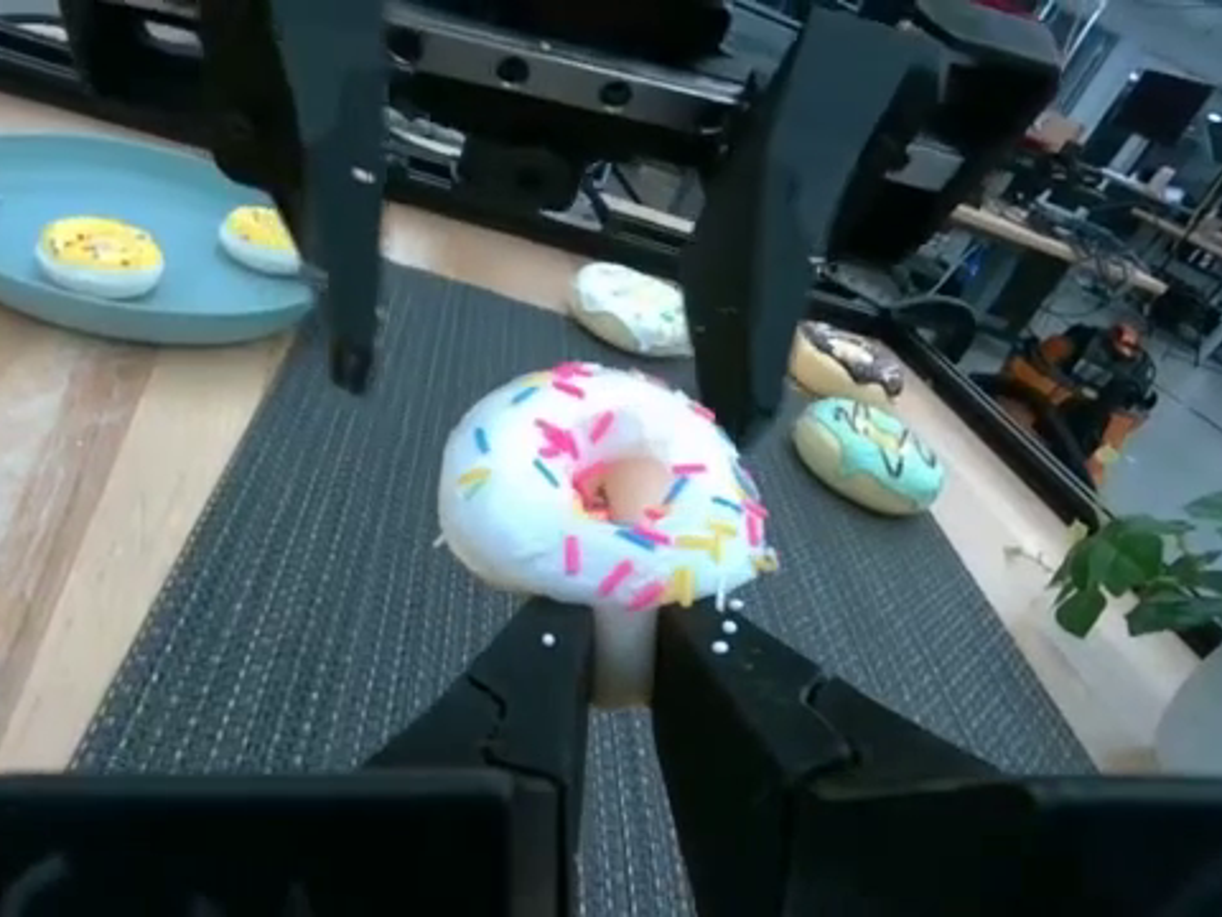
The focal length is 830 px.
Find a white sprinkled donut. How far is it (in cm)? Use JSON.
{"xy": [579, 419], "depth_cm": 10.8}
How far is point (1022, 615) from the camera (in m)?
0.41
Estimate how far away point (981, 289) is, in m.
2.91
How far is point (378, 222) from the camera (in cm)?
11.4
